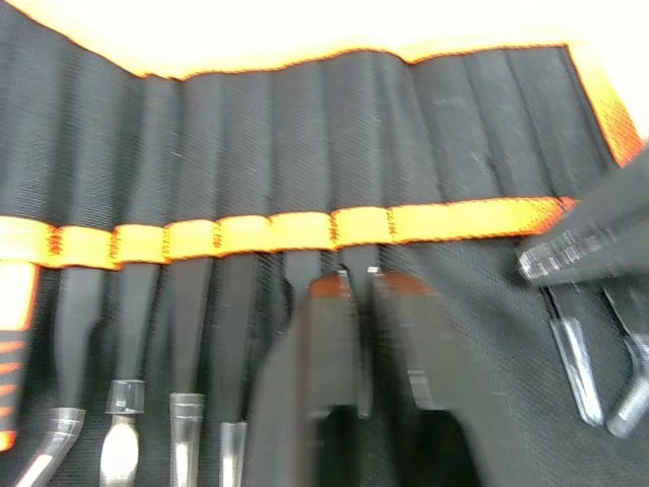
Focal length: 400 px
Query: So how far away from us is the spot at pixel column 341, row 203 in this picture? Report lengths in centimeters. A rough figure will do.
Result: approx. 11 cm
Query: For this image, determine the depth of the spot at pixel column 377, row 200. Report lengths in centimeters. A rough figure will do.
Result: approx. 11 cm
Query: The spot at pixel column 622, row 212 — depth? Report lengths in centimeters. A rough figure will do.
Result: approx. 9 cm
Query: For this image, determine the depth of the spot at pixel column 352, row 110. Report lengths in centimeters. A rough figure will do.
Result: approx. 12 cm
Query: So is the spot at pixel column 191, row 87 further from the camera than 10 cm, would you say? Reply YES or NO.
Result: YES
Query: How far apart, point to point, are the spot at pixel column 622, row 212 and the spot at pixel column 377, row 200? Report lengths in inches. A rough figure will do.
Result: approx. 2 in
